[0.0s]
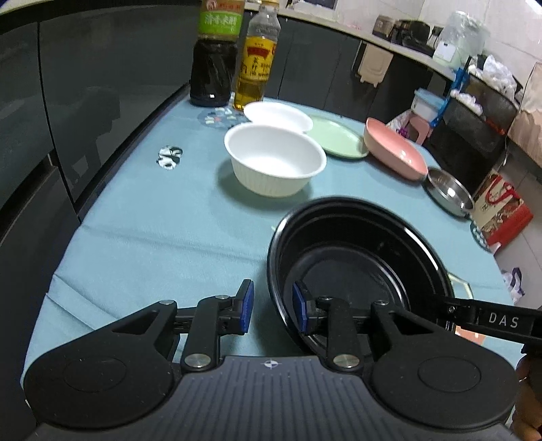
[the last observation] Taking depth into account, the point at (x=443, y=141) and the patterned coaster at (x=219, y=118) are 1111 millimeters apart.
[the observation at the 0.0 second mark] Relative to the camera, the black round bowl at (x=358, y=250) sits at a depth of 224 millimeters.
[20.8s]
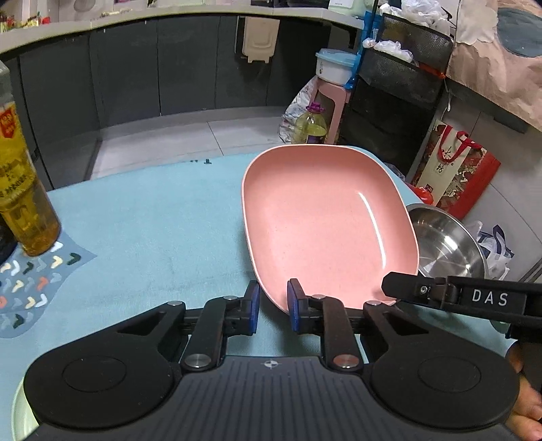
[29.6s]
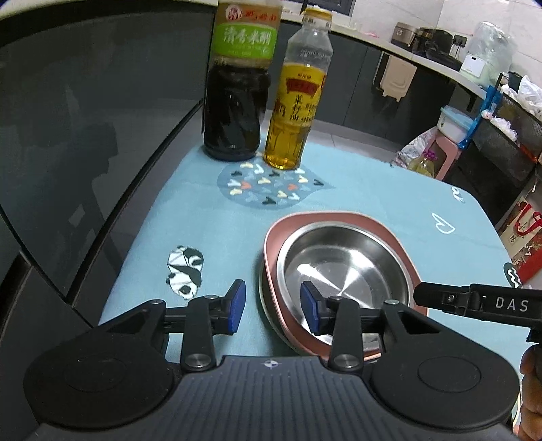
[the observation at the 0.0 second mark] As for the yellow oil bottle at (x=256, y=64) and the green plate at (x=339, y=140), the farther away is the green plate.
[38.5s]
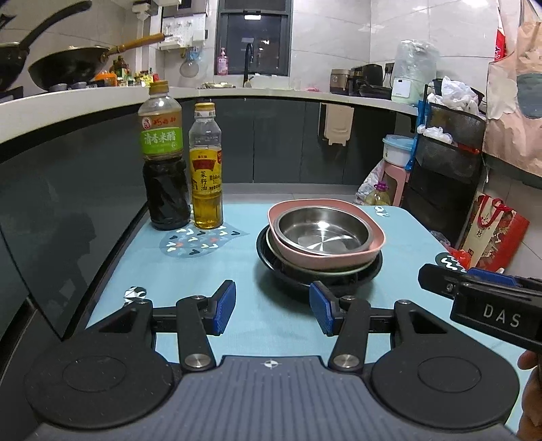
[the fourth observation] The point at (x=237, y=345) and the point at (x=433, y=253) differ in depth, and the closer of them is the point at (x=237, y=345).
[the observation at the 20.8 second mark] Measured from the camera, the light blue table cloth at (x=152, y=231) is 208 millimeters away.
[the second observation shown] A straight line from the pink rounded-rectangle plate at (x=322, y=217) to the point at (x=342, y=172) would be 49 millimeters long.
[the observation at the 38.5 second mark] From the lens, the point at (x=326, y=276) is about 263 millimeters away.
